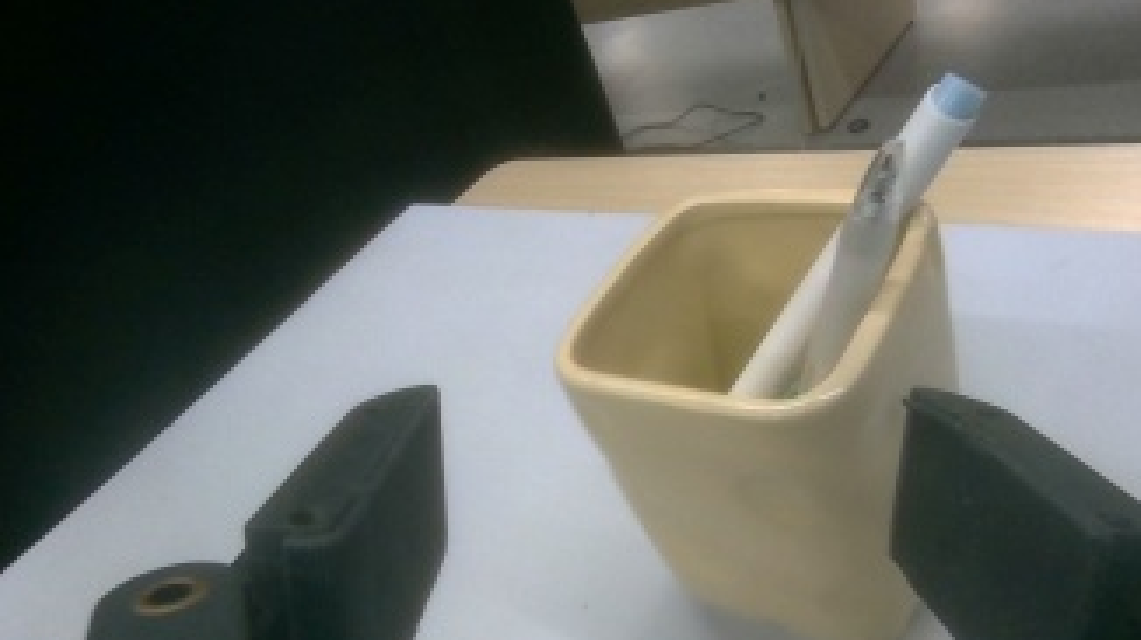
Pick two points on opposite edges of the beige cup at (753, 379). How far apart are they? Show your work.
Actual size ≈ 12.8 cm
Edge pixels: (714, 603), (787, 193)
Size in the image = √((787 - 714)² + (603 - 193)²) = 416 px
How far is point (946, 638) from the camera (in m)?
0.22
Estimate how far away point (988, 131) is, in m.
1.54
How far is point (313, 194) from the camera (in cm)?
128.3
